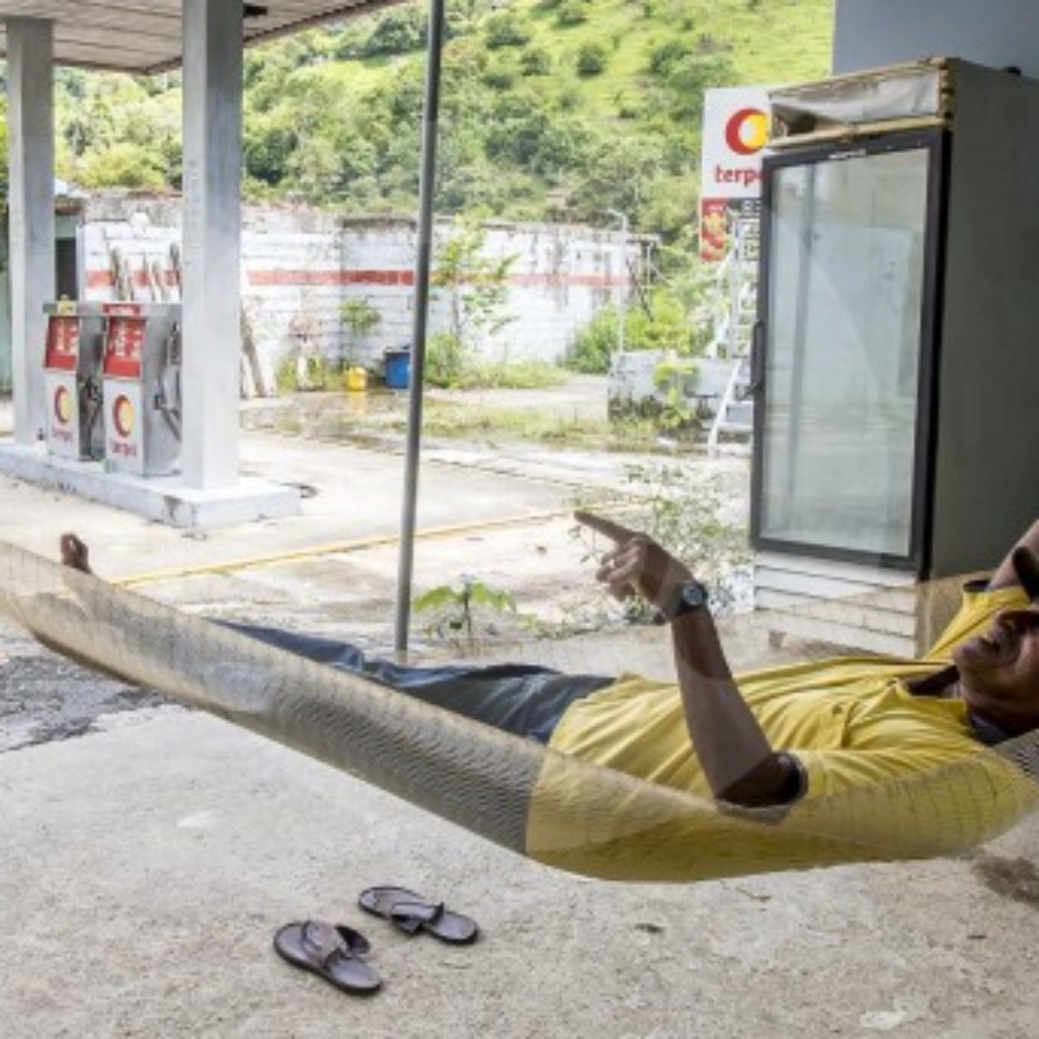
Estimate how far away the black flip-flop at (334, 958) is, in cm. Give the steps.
Edges: (275, 931), (382, 985)
Actual size ≈ 18.4 cm
Apparent size = √((382 - 275)² + (985 - 931)²) = 120 px
Focal length ≈ 1300 px
Depth = focal length · actual size / apparent size = 1300 · 18.4 / 120 = 199.3 cm
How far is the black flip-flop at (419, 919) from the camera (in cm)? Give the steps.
Edges: (360, 892), (477, 942)
Actual size ≈ 20.7 cm
Apparent size = √((477 - 360)² + (942 - 892)²) = 127 px
Depth = focal length · actual size / apparent size = 1300 · 20.7 / 127 = 211.9 cm
